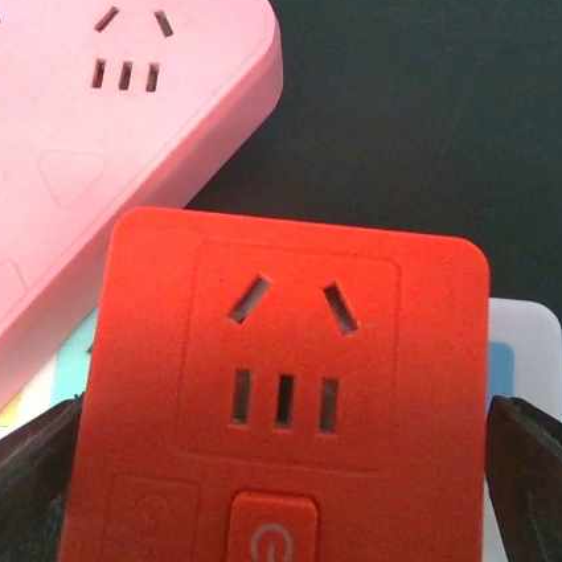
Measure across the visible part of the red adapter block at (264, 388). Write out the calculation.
Actual size ≈ 5.6 cm
Endpoints: (89, 384), (484, 394)
Size in pixels = √((484 − 89)² + (394 − 384)²) = 395 px
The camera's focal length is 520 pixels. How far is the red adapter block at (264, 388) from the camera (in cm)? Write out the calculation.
Distance from the camera = focal length × actual size ÷ size in pixels = 520 × 5.6 ÷ 395 = 7.4 cm
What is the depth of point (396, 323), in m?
0.075
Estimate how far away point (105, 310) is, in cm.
7.6
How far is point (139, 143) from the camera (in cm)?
11.2
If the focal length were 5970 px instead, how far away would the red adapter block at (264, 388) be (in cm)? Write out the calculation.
Distance from the camera = focal length × actual size ÷ size in pixels = 5970 × 5.6 ÷ 395 = 84.6 cm
